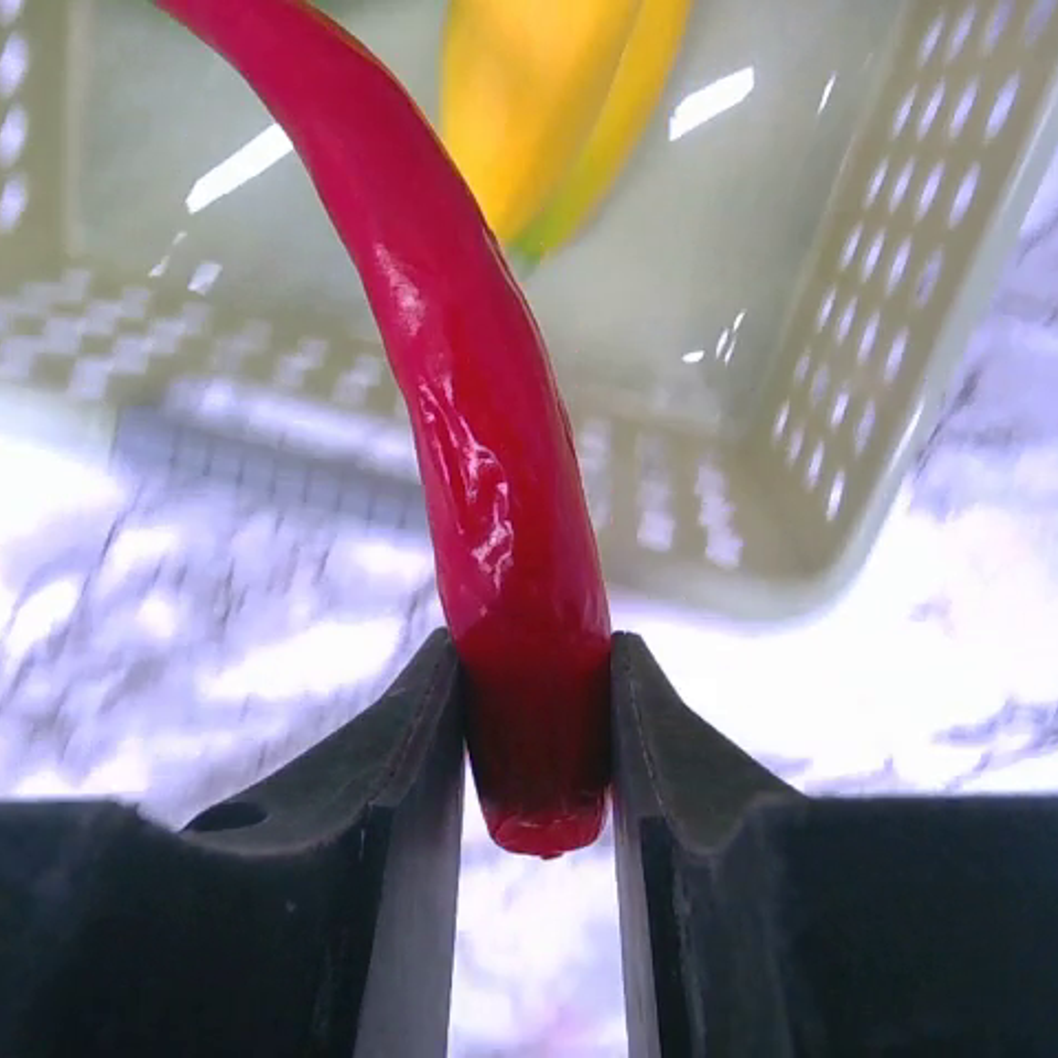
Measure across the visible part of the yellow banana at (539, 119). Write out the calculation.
Physical size ≈ 3.1 cm
Endpoints: (442, 115), (594, 122)
Apparent size = sqrt((594 - 442)^2 + (122 - 115)^2) = 152 px
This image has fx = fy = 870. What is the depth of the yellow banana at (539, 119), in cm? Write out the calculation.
Depth = focal length * physical size / apparent size = 870 * 3.1 / 152 = 17.7 cm
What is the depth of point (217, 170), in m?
0.217
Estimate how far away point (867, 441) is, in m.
0.170
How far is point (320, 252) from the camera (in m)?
0.225
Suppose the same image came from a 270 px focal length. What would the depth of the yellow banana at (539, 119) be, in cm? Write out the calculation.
Depth = focal length * physical size / apparent size = 270 * 3.1 / 152 = 5.5 cm
